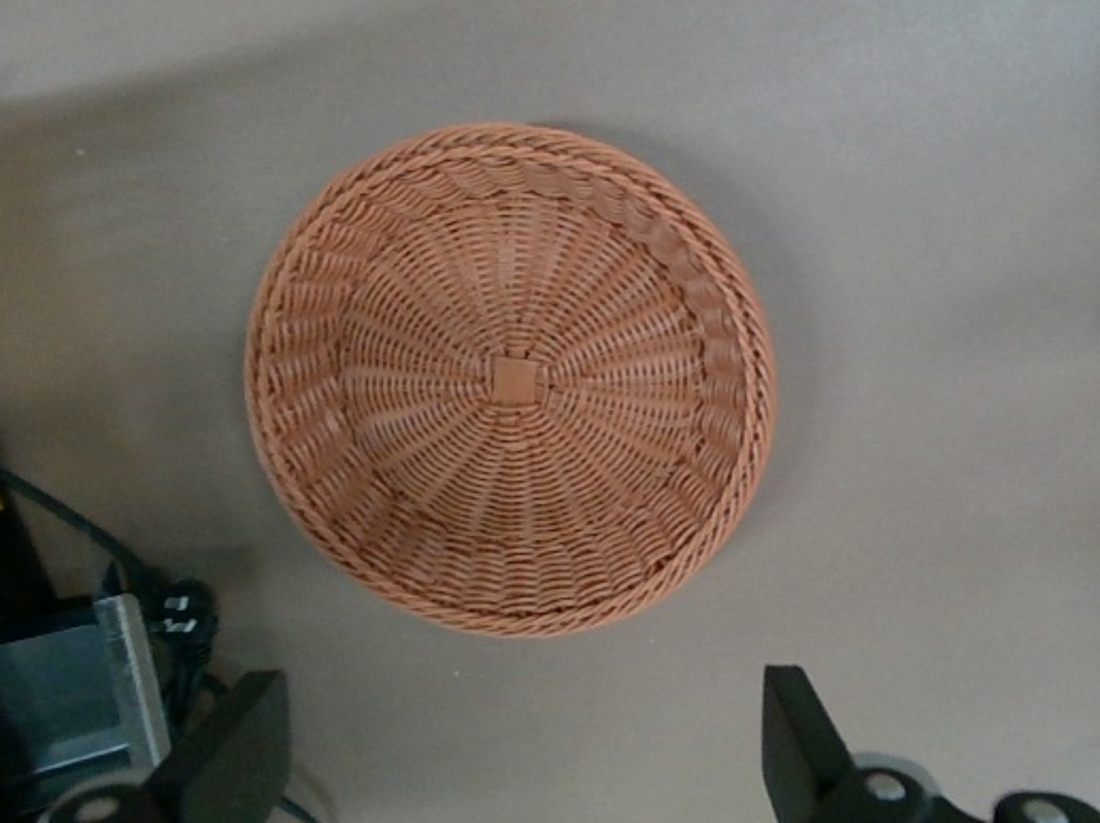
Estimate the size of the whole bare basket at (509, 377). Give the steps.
True size ≈ 28.9 cm
Edges: (247, 379), (773, 379)
Apparent size = 773 − 247 = 526 px
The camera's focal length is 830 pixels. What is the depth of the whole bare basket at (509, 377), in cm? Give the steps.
Distance from the camera = focal length × true size / apparent size = 830 × 28.9 / 526 = 45.6 cm
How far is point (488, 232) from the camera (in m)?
0.477
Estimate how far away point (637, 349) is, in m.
0.492
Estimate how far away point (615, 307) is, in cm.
48.6
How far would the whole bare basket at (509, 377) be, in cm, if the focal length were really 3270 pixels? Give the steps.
Distance from the camera = focal length × true size / apparent size = 3270 × 28.9 / 526 = 179.7 cm
